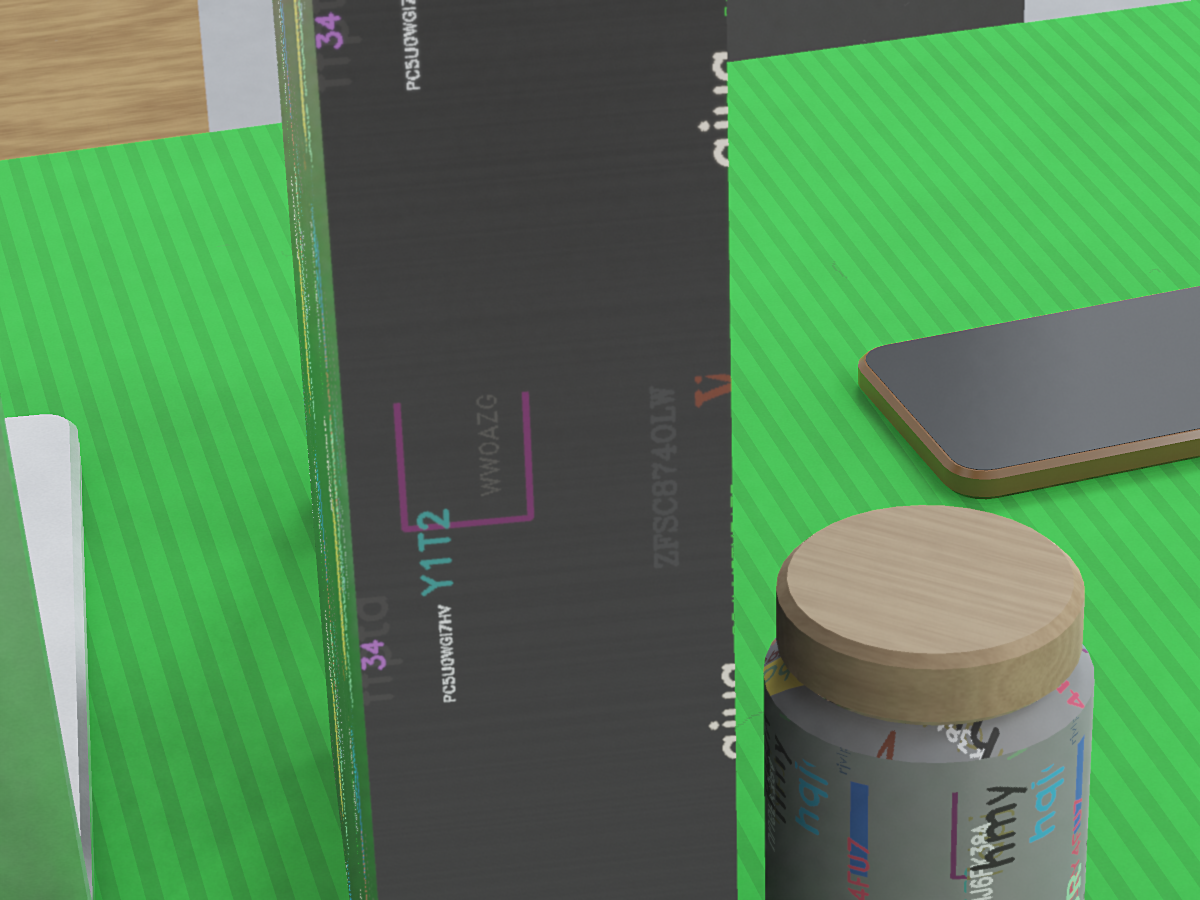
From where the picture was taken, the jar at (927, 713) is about 25 inches away.
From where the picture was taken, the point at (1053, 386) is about 36 inches away.
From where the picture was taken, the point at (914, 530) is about 26 inches away.
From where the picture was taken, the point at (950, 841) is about 25 inches away.
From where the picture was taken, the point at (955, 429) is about 36 inches away.
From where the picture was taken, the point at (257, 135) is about 43 inches away.
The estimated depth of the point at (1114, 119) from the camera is 43 inches.
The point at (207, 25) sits 119 inches from the camera.
